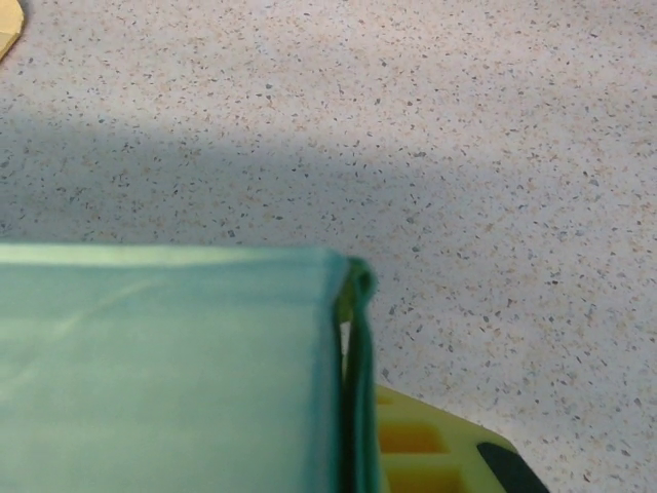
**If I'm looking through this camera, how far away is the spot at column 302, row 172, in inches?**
Depth: 9.4 inches.

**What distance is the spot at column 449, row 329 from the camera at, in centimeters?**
Roughly 20.4 centimeters.

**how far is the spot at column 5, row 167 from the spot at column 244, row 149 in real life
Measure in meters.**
It's about 0.149 meters.

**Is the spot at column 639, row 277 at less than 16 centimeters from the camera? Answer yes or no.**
no

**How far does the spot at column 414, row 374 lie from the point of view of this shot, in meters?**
The camera is 0.196 meters from the spot at column 414, row 374.

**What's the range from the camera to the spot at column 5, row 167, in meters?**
Looks like 0.246 meters.

